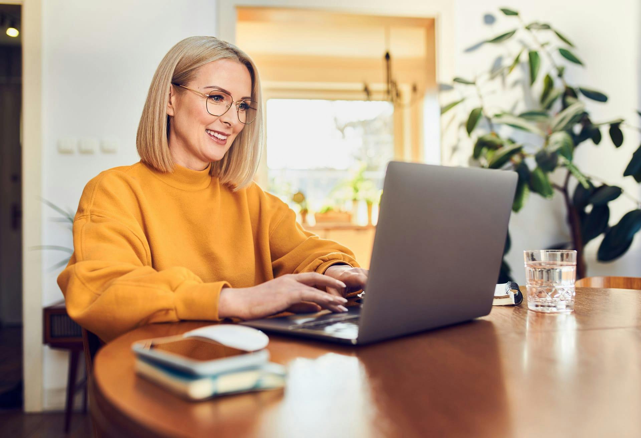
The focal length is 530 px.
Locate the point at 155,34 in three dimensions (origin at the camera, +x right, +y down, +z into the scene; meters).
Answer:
(-0.96, -1.07, 3.05)

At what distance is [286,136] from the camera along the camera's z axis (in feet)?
18.9

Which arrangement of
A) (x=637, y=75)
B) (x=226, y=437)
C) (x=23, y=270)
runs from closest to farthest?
(x=226, y=437) → (x=23, y=270) → (x=637, y=75)

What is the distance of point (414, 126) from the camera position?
18.8 ft

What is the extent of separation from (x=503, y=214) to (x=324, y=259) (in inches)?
18.7

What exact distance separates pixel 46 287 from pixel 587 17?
3.69 m

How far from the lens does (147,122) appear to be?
51.1 inches

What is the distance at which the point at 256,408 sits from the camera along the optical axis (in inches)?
17.7

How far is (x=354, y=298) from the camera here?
110 centimetres

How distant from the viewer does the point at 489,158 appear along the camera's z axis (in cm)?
311

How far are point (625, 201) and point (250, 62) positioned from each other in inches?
114

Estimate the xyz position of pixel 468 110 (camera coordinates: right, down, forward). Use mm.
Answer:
(932, -685, 3299)

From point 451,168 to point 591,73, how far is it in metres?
3.20

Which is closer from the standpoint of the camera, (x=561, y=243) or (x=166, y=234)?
(x=166, y=234)

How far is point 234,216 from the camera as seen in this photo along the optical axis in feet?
4.48

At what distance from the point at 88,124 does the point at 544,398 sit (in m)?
2.98

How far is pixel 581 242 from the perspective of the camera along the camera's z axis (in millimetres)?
3055

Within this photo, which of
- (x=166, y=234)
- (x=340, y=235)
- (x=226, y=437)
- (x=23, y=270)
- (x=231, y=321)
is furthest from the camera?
(x=340, y=235)

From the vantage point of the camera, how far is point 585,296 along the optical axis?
1.23m

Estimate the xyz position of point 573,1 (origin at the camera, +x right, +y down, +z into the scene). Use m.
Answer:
(1.65, -1.41, 3.41)

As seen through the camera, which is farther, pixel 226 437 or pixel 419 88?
pixel 419 88

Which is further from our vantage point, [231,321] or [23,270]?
[23,270]

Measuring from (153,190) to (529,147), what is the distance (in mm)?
2777
